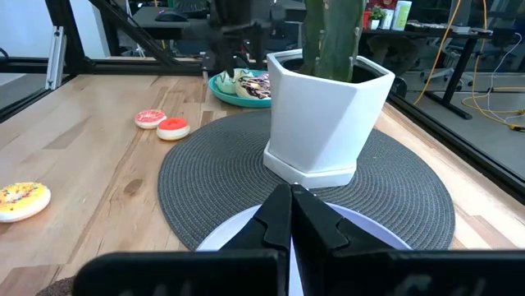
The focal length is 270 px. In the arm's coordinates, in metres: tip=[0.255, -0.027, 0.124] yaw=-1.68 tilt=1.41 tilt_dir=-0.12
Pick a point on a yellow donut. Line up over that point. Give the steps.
Yellow donut: pixel (25, 196)
Where the gripper would land: below the picture
Offset right in the picture ≈ -0.253 m
Offset up in the picture ≈ 0.126 m
Picture right, in the arm's axes = (cos(yaw), sin(yaw)) = (cos(-1.68), sin(-1.68)) = (-0.109, -0.994)
Picture up, in the arm's axes = (-sin(yaw), cos(yaw)) = (0.994, -0.109)
Move = offset right × picture right + offset up × picture up = -0.253 × (-0.109, -0.994) + 0.126 × (0.994, -0.109) = (0.153, 0.238) m
Target = tip + move = (0.255, -0.027) + (0.153, 0.238) = (0.408, 0.211) m
Distance to move = √(0.153² + 0.238²) = 0.283 m
Already lined up (within 0.02 m)? 0.283 ≥ 0.02, so no
